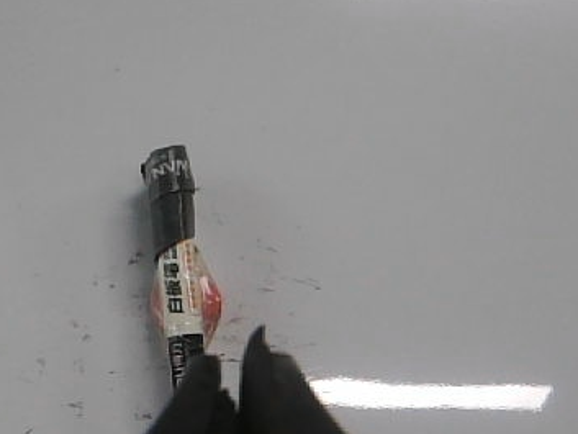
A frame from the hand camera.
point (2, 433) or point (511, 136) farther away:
point (511, 136)
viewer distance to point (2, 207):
34.8 centimetres
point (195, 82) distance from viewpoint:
37.0 centimetres
